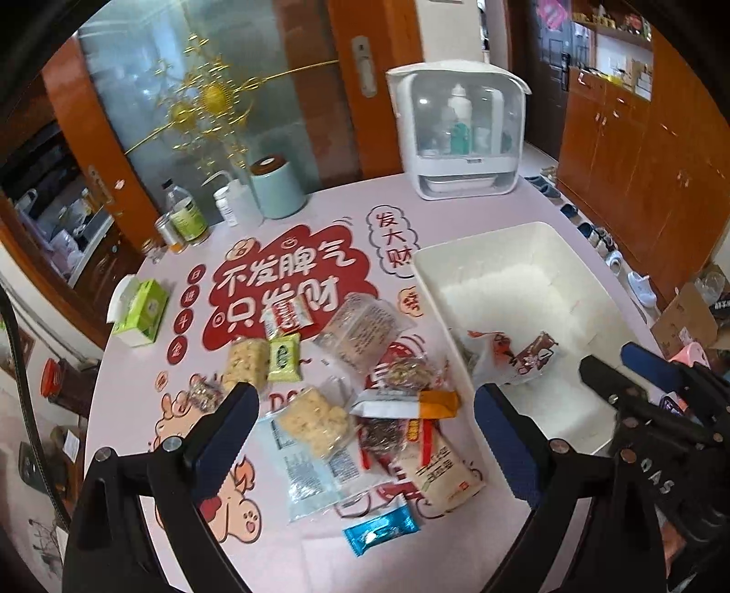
**Guess how far the spot at pixel 570,210 is from the lens. [inches]**
59.7

**Roughly how far is the spot at pixel 547,182 from the white bin at 538,237 in the actual scene? [inches]
Answer "unknown" if you can't see it.**
79.6

**how far away is the spot at pixel 223,516 from the camera in this shot
[inches]**
10.4

**Which is farther from the spot the photo was taken from, the spot at pixel 179,199 or the orange-ended packet? Answer "unknown" if you can't see it.**
spot at pixel 179,199

**Locate a puffed-rice pack with one point. Answer "unknown" if you can't see it.**
315,420

